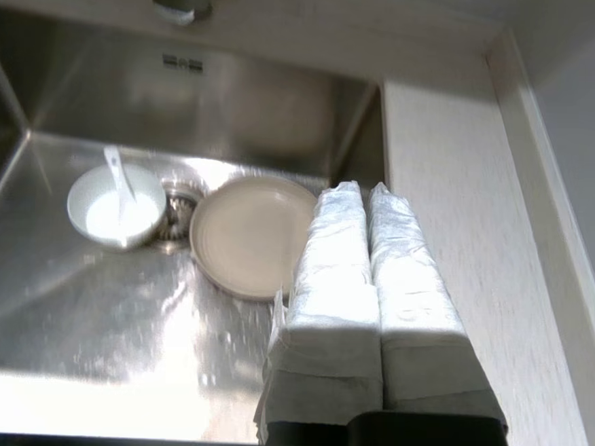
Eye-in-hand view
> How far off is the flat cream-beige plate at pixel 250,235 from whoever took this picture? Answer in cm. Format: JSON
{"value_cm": 64.4}
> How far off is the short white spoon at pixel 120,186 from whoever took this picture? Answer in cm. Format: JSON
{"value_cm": 61.0}
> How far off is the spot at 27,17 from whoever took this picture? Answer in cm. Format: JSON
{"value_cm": 51.4}
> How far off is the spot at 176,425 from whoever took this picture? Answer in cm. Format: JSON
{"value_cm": 30.6}
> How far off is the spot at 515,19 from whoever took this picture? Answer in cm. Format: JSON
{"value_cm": 57.3}
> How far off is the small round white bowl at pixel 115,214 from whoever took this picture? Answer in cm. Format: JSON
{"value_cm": 60.6}
